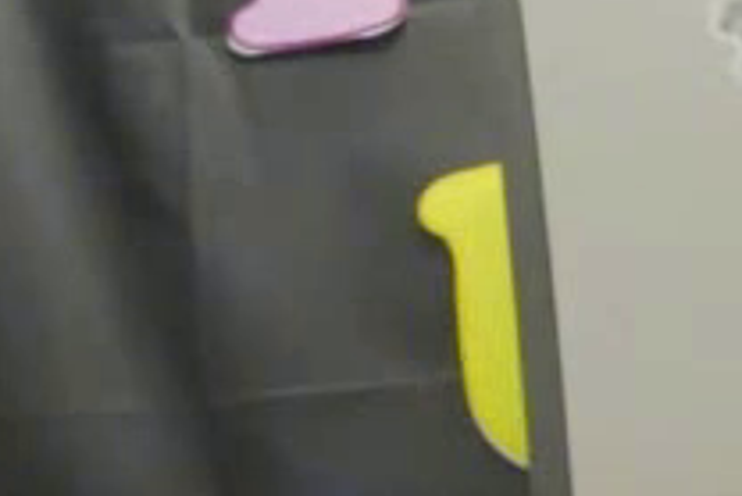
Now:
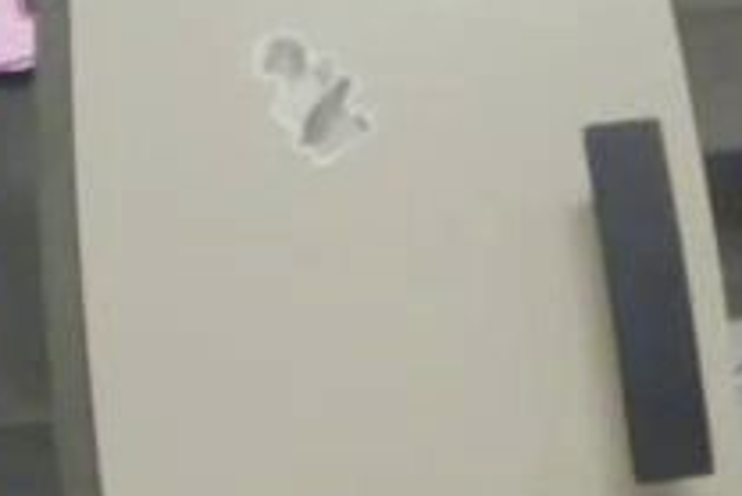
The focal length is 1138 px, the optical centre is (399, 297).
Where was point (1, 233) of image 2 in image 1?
[360, 199]
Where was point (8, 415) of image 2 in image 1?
[370, 381]
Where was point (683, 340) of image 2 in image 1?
out of view
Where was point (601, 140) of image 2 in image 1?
out of view
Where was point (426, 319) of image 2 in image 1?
out of view
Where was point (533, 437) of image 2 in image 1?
out of view
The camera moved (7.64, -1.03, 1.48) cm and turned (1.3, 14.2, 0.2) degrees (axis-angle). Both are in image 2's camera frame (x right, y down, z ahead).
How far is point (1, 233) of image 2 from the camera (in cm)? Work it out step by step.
Match in image 1: (360, 199)
Lens distortion: too large to triangulate
Estimated depth ≈ 106.3 cm
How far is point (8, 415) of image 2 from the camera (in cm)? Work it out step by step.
Match in image 1: (370, 381)
Lens distortion: too large to triangulate
Estimated depth ≈ 103.0 cm
